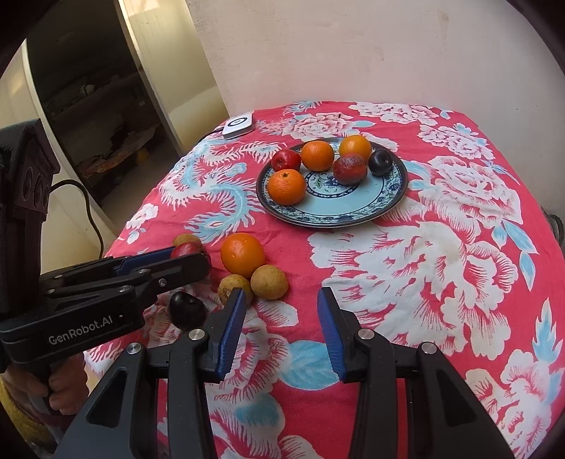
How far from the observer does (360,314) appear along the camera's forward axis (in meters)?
0.12

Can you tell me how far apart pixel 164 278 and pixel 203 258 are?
33mm

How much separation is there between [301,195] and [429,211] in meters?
0.11

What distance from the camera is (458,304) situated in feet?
0.34

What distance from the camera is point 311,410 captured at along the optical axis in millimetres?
91

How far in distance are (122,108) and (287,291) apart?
3.55m

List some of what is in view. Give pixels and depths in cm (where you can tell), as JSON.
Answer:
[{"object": "red floral cloth", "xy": [441, 247], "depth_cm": 13.2}, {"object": "red apple", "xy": [185, 249]}, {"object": "dark plum", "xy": [186, 309], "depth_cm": 13.0}, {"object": "blue-patterned plate", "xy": [363, 208], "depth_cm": 17.1}]

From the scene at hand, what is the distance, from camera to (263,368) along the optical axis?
11.3 cm

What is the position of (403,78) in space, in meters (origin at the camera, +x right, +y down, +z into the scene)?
(0.236, -0.312, 0.290)

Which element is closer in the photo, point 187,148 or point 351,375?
point 351,375

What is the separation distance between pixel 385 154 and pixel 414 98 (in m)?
0.29

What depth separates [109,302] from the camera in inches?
2.43

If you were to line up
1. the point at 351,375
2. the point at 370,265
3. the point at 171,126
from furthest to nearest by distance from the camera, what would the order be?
the point at 171,126
the point at 370,265
the point at 351,375

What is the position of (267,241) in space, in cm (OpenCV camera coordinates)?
(-1.3, 0.3, 17.8)

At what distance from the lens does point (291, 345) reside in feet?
0.39

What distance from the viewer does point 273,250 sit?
6.75 inches

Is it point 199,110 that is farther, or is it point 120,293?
point 199,110

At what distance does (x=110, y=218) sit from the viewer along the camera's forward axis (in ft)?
5.35
